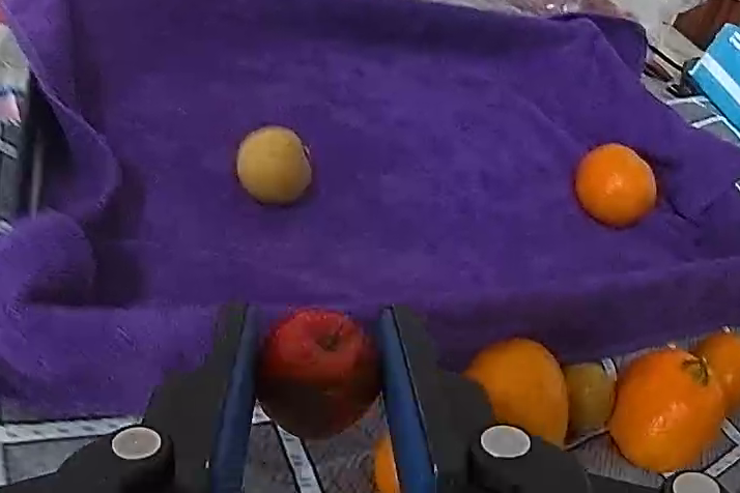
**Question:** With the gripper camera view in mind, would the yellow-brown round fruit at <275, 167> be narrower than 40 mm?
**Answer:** yes

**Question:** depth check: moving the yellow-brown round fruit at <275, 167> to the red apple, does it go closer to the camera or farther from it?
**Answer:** closer

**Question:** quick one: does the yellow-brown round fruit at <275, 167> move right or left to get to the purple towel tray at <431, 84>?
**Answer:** right

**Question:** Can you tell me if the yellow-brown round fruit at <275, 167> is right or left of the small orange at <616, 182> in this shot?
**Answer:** left

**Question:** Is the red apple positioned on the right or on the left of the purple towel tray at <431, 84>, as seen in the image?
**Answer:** left

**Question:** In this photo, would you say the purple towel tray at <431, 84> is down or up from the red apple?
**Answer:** up

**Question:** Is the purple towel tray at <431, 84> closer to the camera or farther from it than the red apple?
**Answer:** farther

